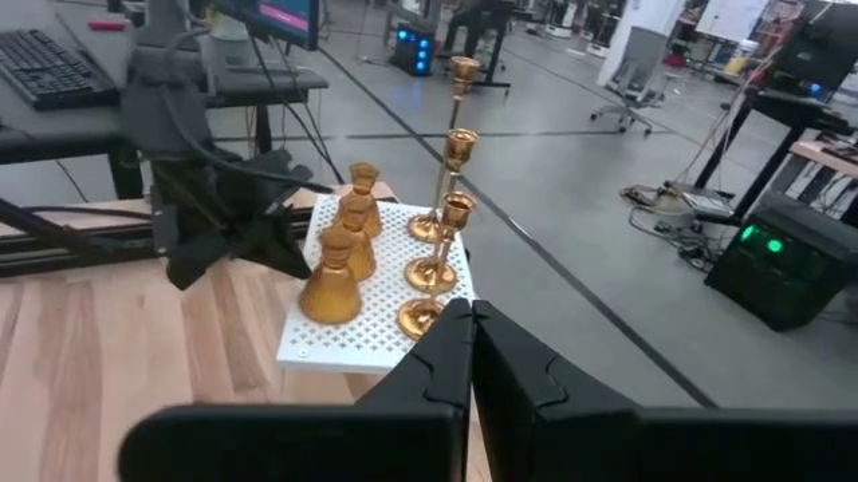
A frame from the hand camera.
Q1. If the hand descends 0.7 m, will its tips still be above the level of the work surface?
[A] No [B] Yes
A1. [A] No

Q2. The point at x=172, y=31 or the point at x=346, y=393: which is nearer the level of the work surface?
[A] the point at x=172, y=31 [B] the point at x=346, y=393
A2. [B] the point at x=346, y=393

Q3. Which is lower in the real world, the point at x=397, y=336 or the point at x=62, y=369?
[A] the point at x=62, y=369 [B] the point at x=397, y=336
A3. [A] the point at x=62, y=369

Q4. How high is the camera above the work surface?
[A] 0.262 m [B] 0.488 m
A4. [B] 0.488 m

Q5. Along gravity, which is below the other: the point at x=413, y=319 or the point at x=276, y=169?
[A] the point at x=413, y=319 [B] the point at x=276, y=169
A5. [A] the point at x=413, y=319

